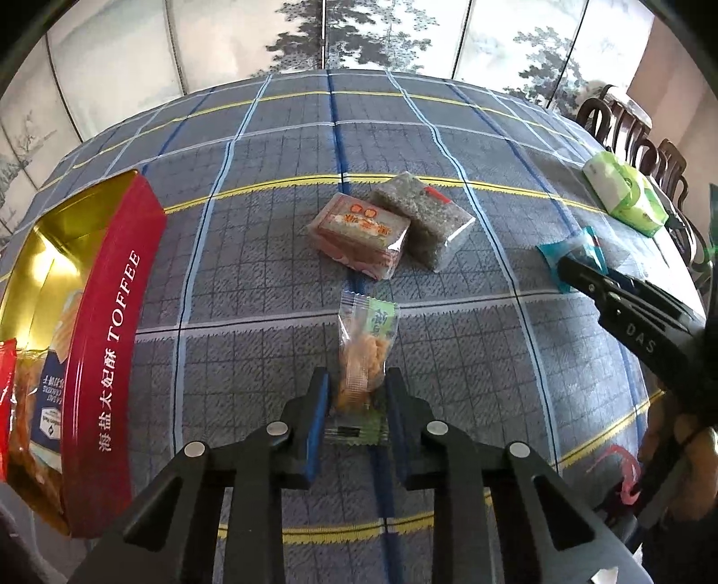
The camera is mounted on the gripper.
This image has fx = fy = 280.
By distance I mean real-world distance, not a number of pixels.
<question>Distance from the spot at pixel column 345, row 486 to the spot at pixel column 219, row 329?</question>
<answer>Roughly 10.3 cm.</answer>
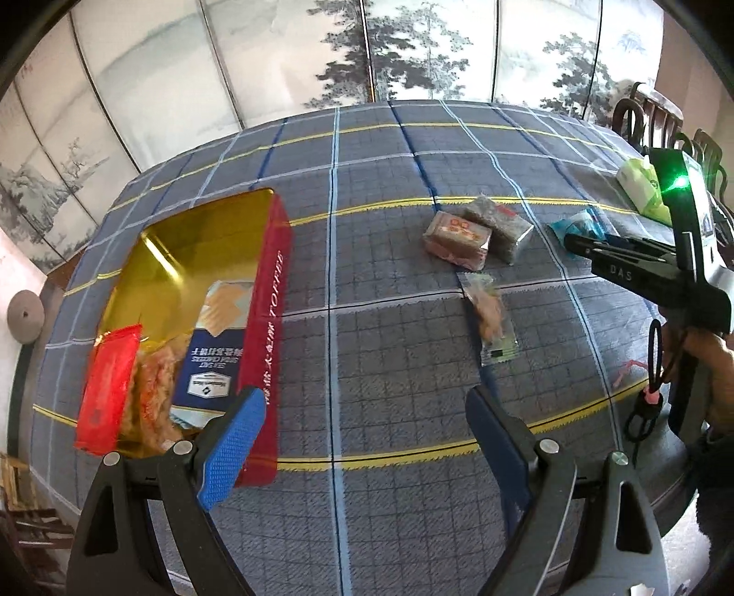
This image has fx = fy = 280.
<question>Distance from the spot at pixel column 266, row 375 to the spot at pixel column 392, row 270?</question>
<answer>Roughly 12.5 cm.</answer>
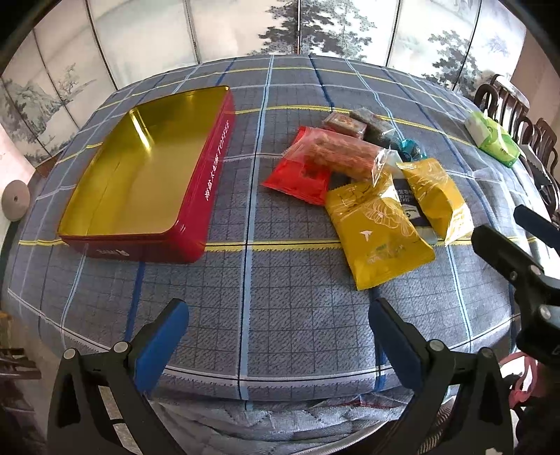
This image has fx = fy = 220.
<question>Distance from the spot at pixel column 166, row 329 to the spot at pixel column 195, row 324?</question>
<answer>Roughly 7.9 cm.</answer>
